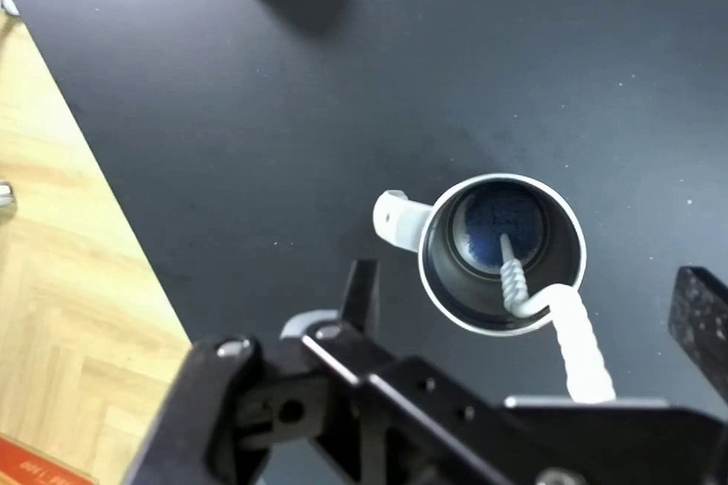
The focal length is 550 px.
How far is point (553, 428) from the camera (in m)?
0.090
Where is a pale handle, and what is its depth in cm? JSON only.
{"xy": [401, 215], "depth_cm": 30.3}
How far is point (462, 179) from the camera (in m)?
0.515
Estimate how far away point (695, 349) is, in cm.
14.7
